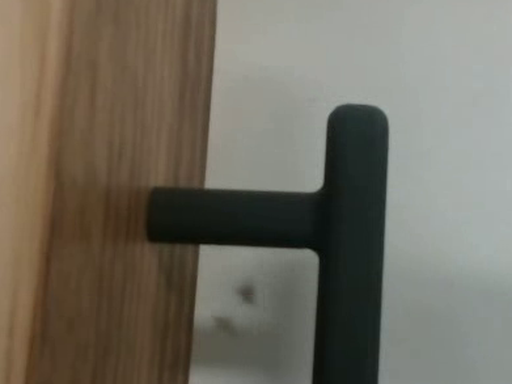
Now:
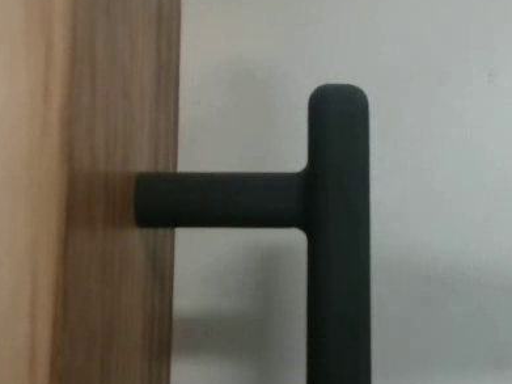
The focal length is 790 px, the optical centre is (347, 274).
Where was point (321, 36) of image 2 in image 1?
out of view
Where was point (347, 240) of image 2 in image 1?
moved
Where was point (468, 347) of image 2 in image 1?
out of view
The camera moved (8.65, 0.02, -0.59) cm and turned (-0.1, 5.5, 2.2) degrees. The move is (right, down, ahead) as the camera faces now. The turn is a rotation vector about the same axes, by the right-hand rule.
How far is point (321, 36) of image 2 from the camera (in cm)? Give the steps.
Match in image 1: out of view, so can't triangulate
Depth ≈ 27.9 cm
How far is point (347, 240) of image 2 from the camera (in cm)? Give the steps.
Match in image 1: it moved, so can't triangulate
Depth ≈ 15.6 cm
